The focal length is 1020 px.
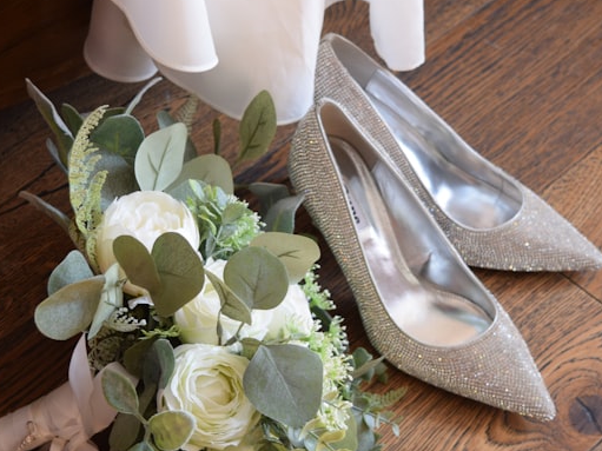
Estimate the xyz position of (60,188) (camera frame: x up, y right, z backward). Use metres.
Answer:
(0.04, -0.25, -1.07)

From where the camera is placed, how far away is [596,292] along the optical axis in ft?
3.60

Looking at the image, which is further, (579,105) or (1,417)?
(579,105)

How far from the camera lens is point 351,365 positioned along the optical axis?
83cm

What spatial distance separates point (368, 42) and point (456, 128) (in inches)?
6.1

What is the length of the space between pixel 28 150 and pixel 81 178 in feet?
1.17

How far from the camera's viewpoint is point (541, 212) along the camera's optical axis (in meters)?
1.09

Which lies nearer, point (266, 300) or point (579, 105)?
point (266, 300)

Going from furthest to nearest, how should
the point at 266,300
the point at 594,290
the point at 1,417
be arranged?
1. the point at 594,290
2. the point at 1,417
3. the point at 266,300

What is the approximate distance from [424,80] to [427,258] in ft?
0.96

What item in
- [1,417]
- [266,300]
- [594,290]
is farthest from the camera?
[594,290]

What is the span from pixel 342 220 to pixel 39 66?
339mm

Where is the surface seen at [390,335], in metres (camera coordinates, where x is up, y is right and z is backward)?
(-0.11, 0.09, -0.98)

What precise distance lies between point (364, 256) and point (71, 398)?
12.6 inches

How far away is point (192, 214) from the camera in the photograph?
2.60 feet

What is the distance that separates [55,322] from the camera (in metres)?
0.70

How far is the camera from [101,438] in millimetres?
923

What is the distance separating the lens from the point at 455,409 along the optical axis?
100 cm

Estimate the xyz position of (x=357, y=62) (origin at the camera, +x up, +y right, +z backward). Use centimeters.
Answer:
(18, 6, -113)

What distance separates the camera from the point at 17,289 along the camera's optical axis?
3.31ft

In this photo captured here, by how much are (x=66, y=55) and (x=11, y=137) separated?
0.41 ft

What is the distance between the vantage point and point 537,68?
4.17ft
